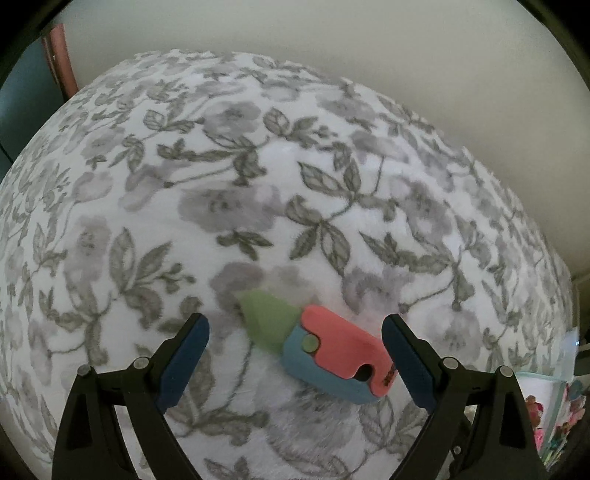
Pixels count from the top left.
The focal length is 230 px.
the floral cloth at (258, 185) observed depth:
17 centimeters
the toy knife at (325, 347) camera depth:
12 centimeters
deeper of the point at (417, 316) and the point at (267, 151):
the point at (267, 151)
the point at (287, 75)-the point at (365, 273) closer to camera:
the point at (365, 273)
